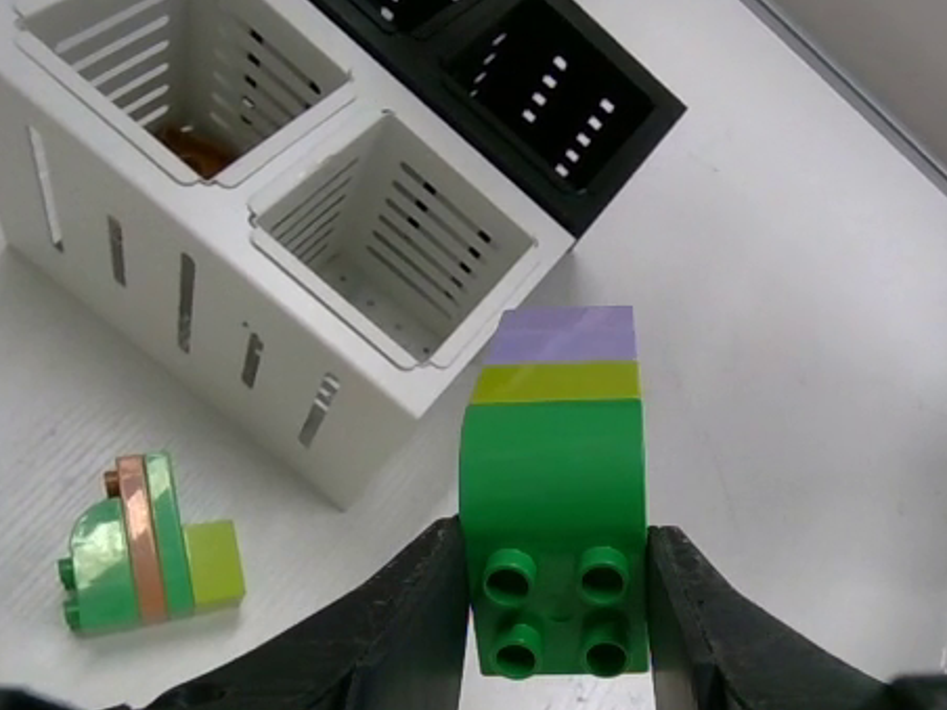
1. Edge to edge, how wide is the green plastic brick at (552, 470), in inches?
It's about 1.2 in across.
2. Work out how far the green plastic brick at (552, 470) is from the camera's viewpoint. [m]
Roughly 0.138 m from the viewpoint.
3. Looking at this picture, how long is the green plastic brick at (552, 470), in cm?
I'd say 4.9 cm.
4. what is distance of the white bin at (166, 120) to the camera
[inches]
Roughly 14.3 in from the viewpoint.
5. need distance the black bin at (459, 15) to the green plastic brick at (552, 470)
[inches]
That's roughly 11.0 in.
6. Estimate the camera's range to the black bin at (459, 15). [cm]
Close to 34.1 cm.
